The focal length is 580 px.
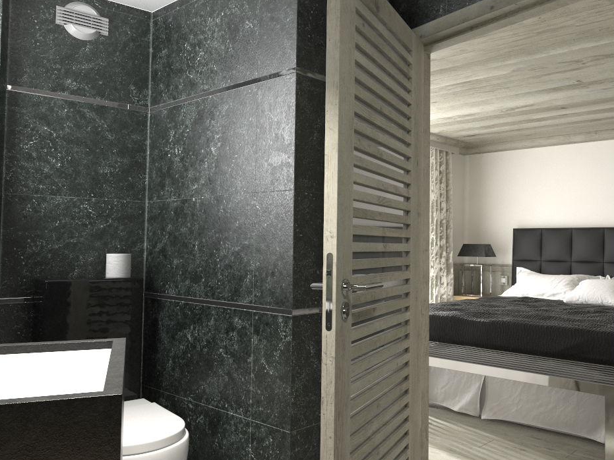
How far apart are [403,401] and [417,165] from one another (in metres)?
1.15

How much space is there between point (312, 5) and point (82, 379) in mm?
1903

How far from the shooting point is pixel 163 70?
141 inches

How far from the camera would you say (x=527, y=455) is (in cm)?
366

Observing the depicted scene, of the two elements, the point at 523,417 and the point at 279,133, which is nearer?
the point at 279,133

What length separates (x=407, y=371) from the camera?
8.94 feet

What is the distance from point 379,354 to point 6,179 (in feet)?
7.25

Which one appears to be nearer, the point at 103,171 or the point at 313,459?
the point at 313,459

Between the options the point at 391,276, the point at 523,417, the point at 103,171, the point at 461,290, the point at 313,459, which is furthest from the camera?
the point at 461,290

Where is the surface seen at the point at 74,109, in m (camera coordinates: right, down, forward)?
(-1.29, -0.68, 3.46)

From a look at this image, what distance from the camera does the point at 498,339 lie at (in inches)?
175

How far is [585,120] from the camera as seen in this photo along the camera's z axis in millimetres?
5985

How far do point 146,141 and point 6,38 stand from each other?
0.86m

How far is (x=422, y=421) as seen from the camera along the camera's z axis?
117 inches

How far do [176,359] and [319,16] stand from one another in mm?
2013

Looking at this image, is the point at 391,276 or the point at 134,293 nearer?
the point at 391,276

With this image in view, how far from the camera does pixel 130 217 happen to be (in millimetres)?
3625

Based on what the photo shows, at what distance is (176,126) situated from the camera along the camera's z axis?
3.46m

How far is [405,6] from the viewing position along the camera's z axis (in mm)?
3033

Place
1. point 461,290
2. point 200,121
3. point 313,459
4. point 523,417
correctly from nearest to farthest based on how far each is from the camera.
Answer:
1. point 313,459
2. point 200,121
3. point 523,417
4. point 461,290

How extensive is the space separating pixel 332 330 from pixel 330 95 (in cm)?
82

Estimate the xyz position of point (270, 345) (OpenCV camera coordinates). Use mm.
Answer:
(-166, 545, 2776)

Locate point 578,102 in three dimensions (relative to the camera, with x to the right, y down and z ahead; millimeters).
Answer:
(2622, -1238, 5267)
